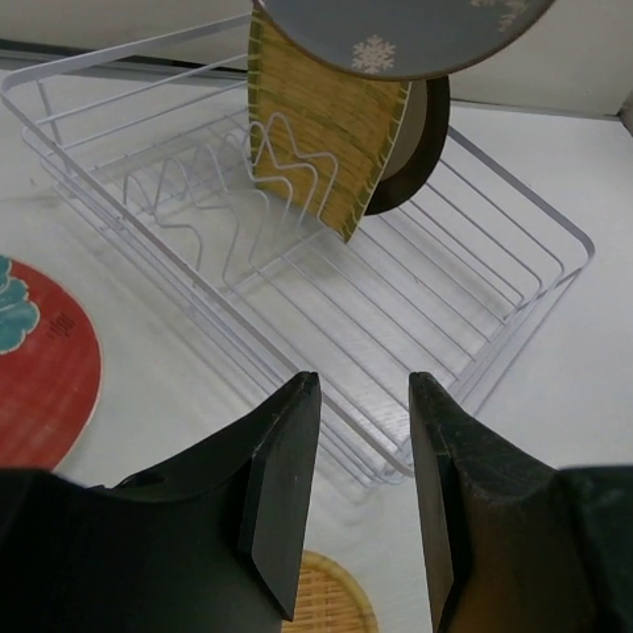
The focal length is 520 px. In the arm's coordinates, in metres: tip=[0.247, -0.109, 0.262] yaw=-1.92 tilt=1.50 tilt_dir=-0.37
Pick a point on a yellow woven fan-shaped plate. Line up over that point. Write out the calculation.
Yellow woven fan-shaped plate: pixel (344, 115)
Where the gripper would land: (256, 553)
Error right in the picture ≈ 0.016 m
Error up in the picture ≈ 0.330 m
Picture right, in the arm's axes = (cos(yaw), sin(yaw)) = (cos(-1.92), sin(-1.92)) = (-0.342, -0.940)
Picture up, in the arm's axes = (-sin(yaw), cos(yaw)) = (0.940, -0.342)
Move = error right × picture right + error up × picture up = 0.016 × (-0.342, -0.940) + 0.330 × (0.940, -0.342) = (0.305, -0.128) m
New position = tip + move = (0.247, -0.109) + (0.305, -0.128) = (0.552, -0.237) m
Distance to move = √(0.305² + (-0.128)²) = 0.331 m
Already lined up (within 0.02 m)? 0.331 ≥ 0.02, so no
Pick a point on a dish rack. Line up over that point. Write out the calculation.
Dish rack: pixel (445, 282)
Where the gripper would land: (256, 553)
Error right in the picture ≈ 0.161 m
Error up in the picture ≈ 0.278 m
Picture right, in the arm's axes = (cos(yaw), sin(yaw)) = (cos(-1.92), sin(-1.92)) = (-0.342, -0.940)
Picture up, in the arm's axes = (-sin(yaw), cos(yaw)) = (0.940, -0.342)
Move = error right × picture right + error up × picture up = 0.161 × (-0.342, -0.940) + 0.278 × (0.940, -0.342) = (0.206, -0.246) m
New position = tip + move = (0.247, -0.109) + (0.206, -0.246) = (0.453, -0.355) m
Distance to move = √(0.206² + (-0.246)²) = 0.321 m
Already lined up (within 0.02 m)? 0.321 ≥ 0.02, so no
